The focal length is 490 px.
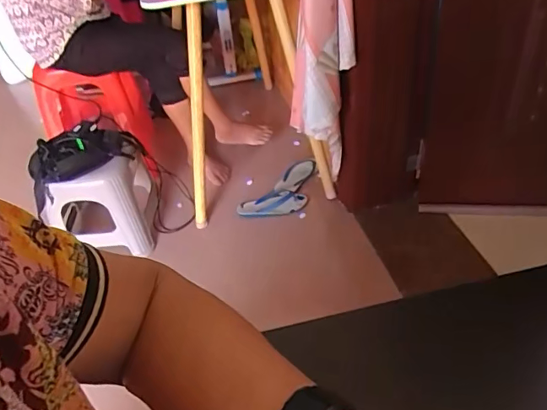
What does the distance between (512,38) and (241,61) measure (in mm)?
1524

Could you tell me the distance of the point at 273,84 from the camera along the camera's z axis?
245.1 centimetres

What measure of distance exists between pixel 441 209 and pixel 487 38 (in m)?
0.56

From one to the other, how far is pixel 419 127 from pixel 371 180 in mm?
305

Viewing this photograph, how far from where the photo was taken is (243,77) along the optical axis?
2404 millimetres

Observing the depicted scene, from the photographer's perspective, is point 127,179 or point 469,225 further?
point 469,225

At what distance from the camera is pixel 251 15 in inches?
88.57

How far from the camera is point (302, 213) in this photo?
1662 mm

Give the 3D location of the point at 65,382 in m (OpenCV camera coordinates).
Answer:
(-0.116, 0.099, 0.271)

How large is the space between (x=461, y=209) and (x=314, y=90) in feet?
2.29

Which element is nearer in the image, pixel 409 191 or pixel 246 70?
pixel 409 191

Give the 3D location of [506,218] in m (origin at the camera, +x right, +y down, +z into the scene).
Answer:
(0.754, 0.042, 1.571)

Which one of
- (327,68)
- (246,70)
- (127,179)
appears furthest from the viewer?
(246,70)

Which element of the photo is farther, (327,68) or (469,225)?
(469,225)

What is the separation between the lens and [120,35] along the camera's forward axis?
1.56 m

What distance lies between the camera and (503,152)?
1.49 metres

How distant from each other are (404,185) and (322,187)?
0.937 ft

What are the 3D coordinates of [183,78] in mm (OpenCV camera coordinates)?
(-290, -410, 1568)

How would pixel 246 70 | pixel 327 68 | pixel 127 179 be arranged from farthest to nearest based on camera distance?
pixel 246 70 → pixel 127 179 → pixel 327 68

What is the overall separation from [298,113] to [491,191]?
0.72 m

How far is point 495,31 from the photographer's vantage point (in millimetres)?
1241

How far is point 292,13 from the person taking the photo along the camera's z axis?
1.33 m

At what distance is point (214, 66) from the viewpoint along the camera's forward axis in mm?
2690
